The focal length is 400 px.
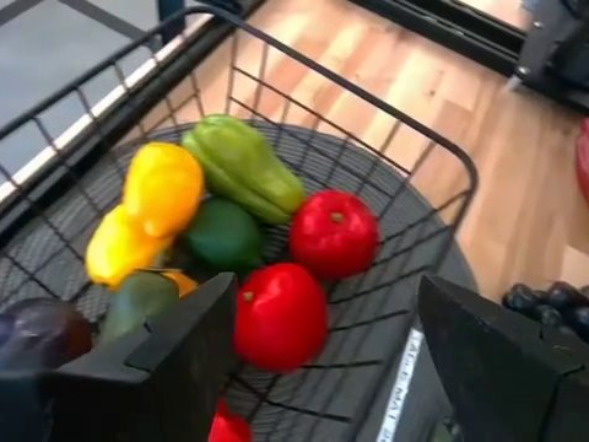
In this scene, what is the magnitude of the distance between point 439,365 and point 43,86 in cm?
168.5

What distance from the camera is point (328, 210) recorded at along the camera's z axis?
0.281 m

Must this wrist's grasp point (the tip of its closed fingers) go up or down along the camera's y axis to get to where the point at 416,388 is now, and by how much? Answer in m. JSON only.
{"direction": "down", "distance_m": 0.103}

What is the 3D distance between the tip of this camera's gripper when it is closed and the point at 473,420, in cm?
4.4

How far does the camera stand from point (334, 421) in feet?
0.888

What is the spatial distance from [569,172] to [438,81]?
173 millimetres

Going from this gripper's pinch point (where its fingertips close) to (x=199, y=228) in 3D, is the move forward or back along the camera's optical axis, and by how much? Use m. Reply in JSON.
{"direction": "forward", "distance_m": 0.168}

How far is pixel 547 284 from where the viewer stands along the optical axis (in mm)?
348

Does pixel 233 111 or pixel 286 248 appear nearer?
pixel 286 248

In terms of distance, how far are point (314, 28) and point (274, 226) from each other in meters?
0.273

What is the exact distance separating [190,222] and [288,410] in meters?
0.146

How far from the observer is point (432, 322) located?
0.319 feet

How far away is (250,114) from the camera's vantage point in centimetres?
39.0

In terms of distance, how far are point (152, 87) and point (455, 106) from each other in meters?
0.322

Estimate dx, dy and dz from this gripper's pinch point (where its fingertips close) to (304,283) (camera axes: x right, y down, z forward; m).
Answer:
(-0.005, 0.019, 0.143)

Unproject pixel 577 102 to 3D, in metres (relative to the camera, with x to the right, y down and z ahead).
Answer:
(0.327, -0.137, 0.452)

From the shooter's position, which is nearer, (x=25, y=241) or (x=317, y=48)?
(x=25, y=241)

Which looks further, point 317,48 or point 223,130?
point 317,48

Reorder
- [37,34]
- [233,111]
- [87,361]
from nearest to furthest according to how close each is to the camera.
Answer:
[87,361]
[233,111]
[37,34]

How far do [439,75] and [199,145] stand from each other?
31.9 centimetres

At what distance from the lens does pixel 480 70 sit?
1.574ft

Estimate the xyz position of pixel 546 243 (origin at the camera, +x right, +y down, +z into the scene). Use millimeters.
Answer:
(238, 21, 370)

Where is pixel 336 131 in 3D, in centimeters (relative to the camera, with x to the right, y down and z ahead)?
(4.2, -8.9, 39.6)

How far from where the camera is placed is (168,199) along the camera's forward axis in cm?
24.6

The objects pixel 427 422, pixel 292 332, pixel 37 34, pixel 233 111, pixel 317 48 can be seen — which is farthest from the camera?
pixel 37 34

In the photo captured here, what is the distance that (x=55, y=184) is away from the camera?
1.024 feet

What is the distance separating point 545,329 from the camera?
73mm
